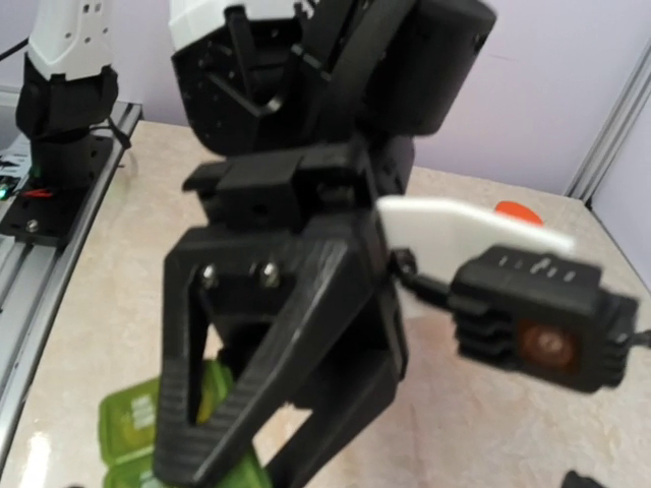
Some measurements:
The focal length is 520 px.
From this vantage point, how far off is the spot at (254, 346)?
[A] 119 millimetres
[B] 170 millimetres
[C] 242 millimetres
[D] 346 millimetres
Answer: B
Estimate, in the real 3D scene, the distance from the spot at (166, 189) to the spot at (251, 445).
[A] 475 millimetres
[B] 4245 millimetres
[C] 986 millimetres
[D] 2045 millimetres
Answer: A
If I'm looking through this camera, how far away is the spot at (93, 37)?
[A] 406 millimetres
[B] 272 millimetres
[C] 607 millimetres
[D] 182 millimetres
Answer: A
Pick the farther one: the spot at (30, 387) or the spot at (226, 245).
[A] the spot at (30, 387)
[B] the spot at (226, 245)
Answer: A
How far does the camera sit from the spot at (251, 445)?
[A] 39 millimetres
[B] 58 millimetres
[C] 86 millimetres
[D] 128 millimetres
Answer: D
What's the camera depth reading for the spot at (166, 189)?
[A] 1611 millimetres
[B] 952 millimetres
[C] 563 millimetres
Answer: C
